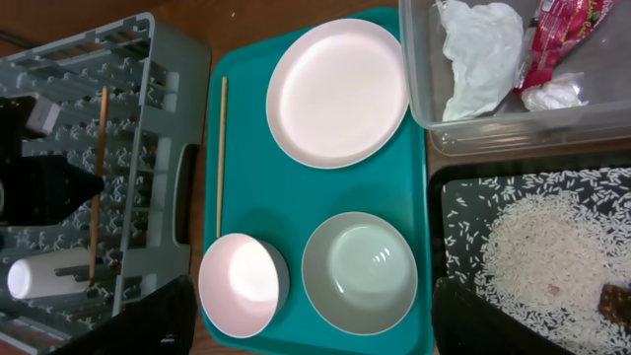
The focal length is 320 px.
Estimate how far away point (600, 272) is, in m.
0.270
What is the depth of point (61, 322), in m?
0.527
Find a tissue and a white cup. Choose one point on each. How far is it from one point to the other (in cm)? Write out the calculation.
Tissue: at (481, 54), depth ~ 30.4 cm
White cup: at (29, 279), depth ~ 45.6 cm
Gap across the image ~ 62.8 cm
Depth gap = 45.6 - 30.4 = 15.2 cm
Straight-line distance = sqrt(gap across the image**2 + depth gap**2) = sqrt(62.8**2 + 15.2**2) = 64.6 cm
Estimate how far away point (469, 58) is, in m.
0.307
